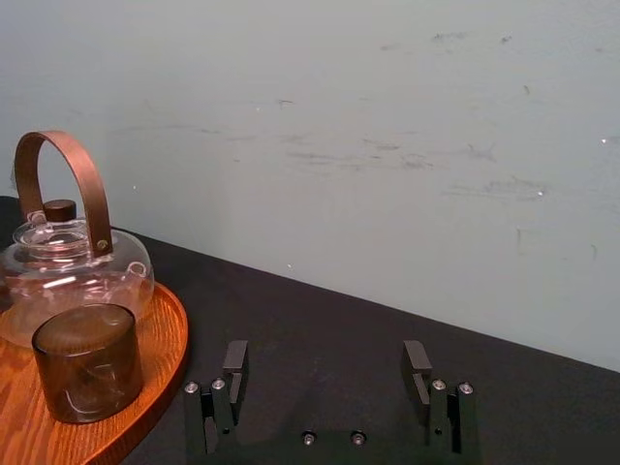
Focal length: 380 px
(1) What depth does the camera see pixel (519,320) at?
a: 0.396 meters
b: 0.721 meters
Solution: a
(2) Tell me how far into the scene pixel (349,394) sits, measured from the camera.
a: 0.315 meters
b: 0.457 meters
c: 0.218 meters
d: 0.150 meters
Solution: a
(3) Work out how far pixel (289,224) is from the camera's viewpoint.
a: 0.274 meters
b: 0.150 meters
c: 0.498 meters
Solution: c
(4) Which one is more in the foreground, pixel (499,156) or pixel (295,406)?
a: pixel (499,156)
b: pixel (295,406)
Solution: b
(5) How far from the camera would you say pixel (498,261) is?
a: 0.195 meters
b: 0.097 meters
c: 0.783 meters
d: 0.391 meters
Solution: d
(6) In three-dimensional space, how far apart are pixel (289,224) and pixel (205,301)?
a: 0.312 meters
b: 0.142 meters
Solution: b
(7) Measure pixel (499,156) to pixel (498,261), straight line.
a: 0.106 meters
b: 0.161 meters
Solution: a
